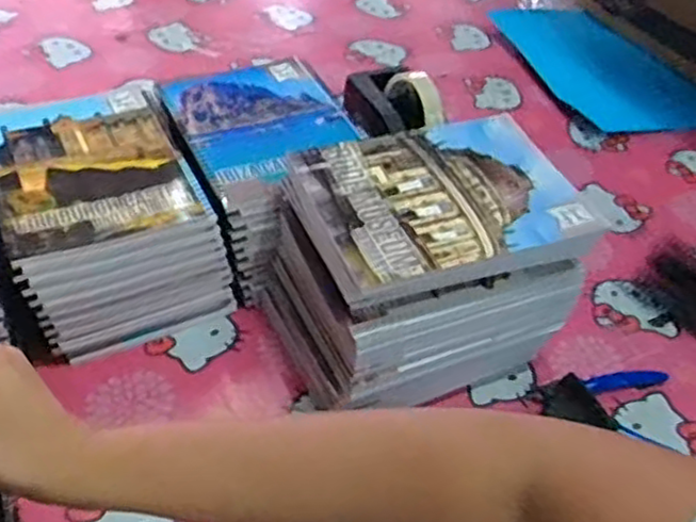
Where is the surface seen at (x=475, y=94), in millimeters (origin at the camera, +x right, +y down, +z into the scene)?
(167, -219, 981)

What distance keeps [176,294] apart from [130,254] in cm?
7.0

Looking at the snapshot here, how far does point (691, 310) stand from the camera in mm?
718

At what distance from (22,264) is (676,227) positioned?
25.19 inches

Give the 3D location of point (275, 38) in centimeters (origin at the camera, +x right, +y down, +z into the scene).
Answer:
(-10.2, -31.3, 104.8)

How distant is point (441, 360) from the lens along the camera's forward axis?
0.565 meters

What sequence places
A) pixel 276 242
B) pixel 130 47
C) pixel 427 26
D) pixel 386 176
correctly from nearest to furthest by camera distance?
1. pixel 386 176
2. pixel 276 242
3. pixel 130 47
4. pixel 427 26

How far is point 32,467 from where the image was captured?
0.347m

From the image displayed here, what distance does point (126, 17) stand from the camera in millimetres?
1031

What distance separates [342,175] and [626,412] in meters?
0.311

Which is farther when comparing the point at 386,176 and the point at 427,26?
the point at 427,26

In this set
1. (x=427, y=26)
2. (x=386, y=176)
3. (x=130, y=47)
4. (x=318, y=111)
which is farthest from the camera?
(x=427, y=26)

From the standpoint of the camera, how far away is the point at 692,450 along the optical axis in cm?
61.1

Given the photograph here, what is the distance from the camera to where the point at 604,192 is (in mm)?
837

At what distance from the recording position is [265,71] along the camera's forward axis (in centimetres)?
73.4

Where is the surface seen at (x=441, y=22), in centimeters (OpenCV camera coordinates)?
(13.7, -34.8, 109.2)

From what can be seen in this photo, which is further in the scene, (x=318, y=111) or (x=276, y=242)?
(x=318, y=111)

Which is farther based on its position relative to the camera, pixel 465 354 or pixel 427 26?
pixel 427 26

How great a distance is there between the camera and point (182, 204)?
0.580 metres

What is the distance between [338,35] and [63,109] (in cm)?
51.6

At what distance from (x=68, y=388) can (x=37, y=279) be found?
0.099 metres

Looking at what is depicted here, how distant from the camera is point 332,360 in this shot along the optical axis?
0.557 meters

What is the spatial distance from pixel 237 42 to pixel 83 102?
0.394 meters
